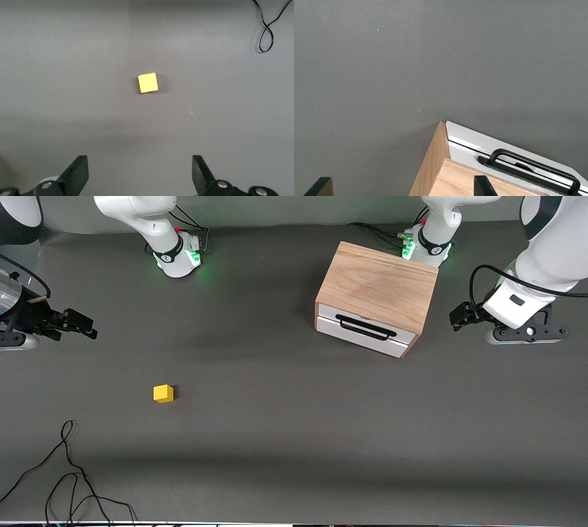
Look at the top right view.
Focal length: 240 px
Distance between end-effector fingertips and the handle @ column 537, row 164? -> 33.4 centimetres
